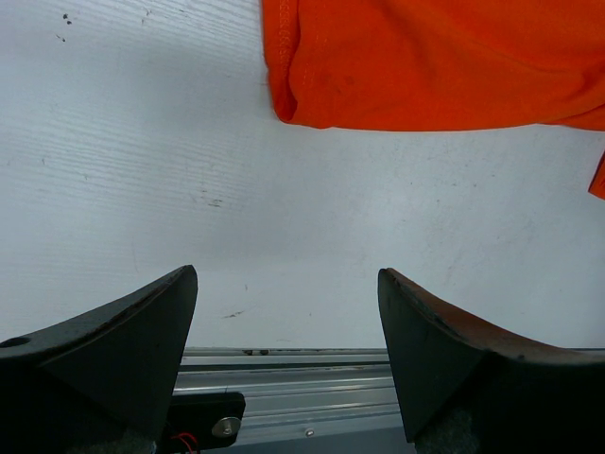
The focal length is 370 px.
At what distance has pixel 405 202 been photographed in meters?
0.324

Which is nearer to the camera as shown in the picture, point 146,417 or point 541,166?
point 146,417

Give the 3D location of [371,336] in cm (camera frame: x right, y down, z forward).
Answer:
(7.4, 10.9, 38.7)

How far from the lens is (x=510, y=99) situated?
0.302m

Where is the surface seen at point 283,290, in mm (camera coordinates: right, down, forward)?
(-15, 52, 326)

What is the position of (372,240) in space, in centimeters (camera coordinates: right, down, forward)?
(6.4, 0.8, 33.1)

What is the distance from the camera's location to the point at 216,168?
10.25 inches

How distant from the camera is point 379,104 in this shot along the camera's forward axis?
27.1 cm

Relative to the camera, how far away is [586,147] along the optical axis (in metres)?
0.360

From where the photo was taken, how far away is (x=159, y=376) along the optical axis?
110mm

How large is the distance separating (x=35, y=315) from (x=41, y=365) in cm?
25.7

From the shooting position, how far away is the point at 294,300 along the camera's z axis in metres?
0.334

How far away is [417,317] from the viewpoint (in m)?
0.099

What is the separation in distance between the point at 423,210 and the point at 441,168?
3.9 centimetres

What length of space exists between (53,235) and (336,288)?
0.742 feet

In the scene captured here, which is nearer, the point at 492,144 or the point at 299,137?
the point at 299,137

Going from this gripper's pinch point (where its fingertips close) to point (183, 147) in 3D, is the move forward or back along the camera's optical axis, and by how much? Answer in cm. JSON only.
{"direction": "forward", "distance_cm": 9.8}

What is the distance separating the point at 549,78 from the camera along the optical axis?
30.3 centimetres

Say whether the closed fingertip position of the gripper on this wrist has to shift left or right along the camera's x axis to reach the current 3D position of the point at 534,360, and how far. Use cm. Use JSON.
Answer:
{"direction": "right", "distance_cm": 4.1}

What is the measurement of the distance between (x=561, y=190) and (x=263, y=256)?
31.4cm

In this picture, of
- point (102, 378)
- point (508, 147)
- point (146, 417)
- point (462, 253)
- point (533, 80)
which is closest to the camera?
point (102, 378)

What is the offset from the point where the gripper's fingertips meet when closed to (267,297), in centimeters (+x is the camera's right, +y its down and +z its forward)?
(-2.4, 4.0, 17.5)

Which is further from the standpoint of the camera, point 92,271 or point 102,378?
point 92,271

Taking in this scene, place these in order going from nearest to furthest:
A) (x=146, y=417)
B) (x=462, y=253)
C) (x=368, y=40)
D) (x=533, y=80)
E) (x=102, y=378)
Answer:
(x=102, y=378) → (x=146, y=417) → (x=368, y=40) → (x=533, y=80) → (x=462, y=253)

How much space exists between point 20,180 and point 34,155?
0.018 meters

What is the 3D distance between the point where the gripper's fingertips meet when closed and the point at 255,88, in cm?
14.8

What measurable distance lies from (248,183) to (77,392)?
0.212 metres
